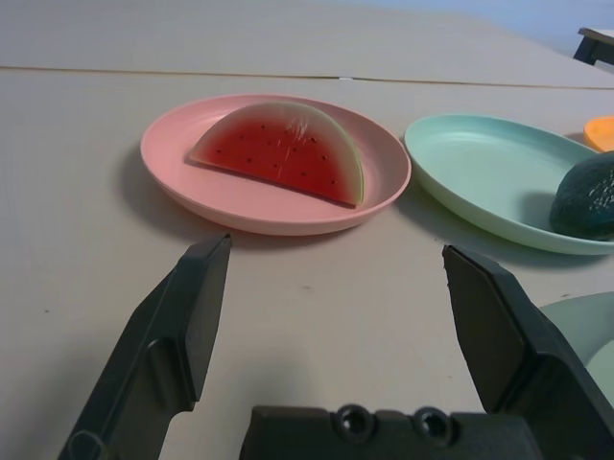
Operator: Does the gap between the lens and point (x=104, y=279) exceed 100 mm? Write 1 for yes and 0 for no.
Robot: 1
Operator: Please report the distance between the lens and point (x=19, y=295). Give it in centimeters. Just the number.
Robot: 17.7
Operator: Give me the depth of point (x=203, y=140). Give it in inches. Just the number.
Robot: 11.1
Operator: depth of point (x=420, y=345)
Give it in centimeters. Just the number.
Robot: 17.6
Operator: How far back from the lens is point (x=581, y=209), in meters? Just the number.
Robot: 0.242
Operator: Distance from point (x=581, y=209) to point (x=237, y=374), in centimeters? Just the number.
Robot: 23.6
